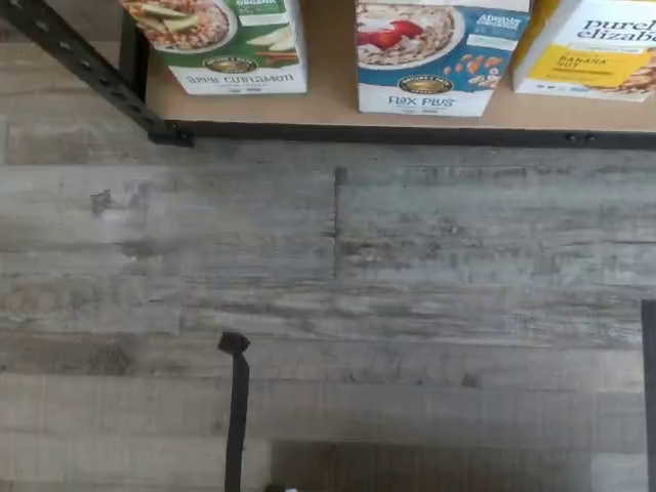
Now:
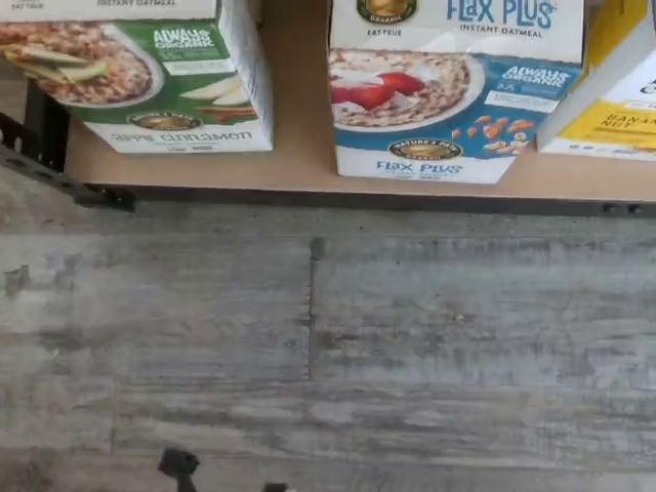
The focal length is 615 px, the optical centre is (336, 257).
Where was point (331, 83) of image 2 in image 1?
[358, 29]
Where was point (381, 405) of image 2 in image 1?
[391, 298]
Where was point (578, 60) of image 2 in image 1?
[526, 10]
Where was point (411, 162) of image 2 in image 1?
[415, 96]
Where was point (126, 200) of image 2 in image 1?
[189, 137]
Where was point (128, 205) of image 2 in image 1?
[189, 142]
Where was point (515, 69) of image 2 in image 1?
[484, 16]
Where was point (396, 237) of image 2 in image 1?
[403, 166]
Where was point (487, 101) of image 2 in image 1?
[468, 43]
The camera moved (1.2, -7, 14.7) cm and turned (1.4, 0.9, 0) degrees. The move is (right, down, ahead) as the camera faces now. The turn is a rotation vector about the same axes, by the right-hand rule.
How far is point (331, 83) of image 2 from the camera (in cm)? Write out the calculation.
Same point in image 1: (358, 29)
Lens distortion: small
Without the rotation = (358, 29) rotated by (-1.4, -0.9, 0) degrees = (348, 46)
Shift in y = 46 − 83 = -37 px
Pixels from centre = 46 − 257 = -211 px
Depth = (focal length × move down − pixels from centre × move ahead) / shift = (615 × (-7) − (-211) × 14.7) / (-37) = (-4305 − (-3101.7)) / (-37) = -1203.3 / (-37) = 32.5 cm
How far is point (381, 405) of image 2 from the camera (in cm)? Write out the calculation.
Same point in image 1: (391, 298)
Lens distortion: small
Without the rotation = (391, 298) rotated by (-1.4, -0.9, 0) degrees = (381, 313)
Shift in y = 313 − 405 = -92 px
Pixels from centre = 313 − 257 = 56 px
Depth = (focal length × move down − pixels from centre × move ahead) / shift = (615 × (-7) − 56 × 14.7) / (-92) = (-4305 − 823.2) / (-92) = -5128.2 / (-92) = 55.7 cm
